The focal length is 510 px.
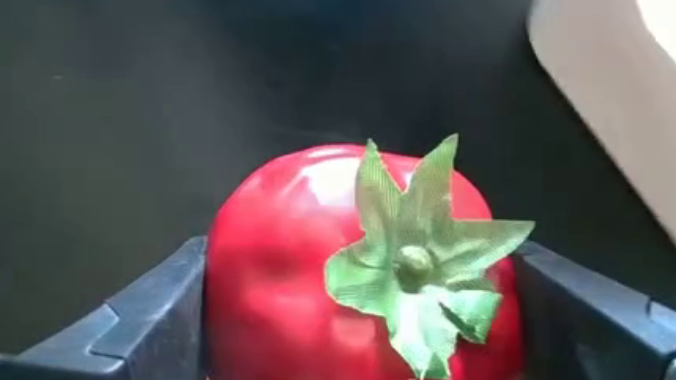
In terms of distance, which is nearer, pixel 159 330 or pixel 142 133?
pixel 159 330

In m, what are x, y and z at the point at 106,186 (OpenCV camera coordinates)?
(-0.074, -0.001, 0.161)

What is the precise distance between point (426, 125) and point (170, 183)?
83mm

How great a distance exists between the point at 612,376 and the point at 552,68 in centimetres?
11.3

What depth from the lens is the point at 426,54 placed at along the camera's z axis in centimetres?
17.0

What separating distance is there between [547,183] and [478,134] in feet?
0.083

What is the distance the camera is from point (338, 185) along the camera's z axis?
3.52 inches

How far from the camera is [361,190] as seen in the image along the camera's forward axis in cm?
8.6

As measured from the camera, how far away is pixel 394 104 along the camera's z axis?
0.543 feet

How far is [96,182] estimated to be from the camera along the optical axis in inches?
6.37

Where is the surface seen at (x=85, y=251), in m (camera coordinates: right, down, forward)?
(-0.078, 0.019, 0.156)

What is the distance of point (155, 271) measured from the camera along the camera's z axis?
0.086 meters

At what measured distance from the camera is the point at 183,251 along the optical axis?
96 mm

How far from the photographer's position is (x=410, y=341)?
80mm

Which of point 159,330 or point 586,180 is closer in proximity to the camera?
point 159,330

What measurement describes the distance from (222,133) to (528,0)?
0.370 ft

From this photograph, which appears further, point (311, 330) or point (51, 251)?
point (51, 251)

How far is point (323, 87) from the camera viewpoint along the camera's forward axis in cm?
16.8

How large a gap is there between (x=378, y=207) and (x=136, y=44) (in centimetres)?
13.0

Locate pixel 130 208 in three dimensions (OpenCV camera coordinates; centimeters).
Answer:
(-6.5, 0.6, 15.9)

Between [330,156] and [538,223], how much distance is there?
0.086 meters
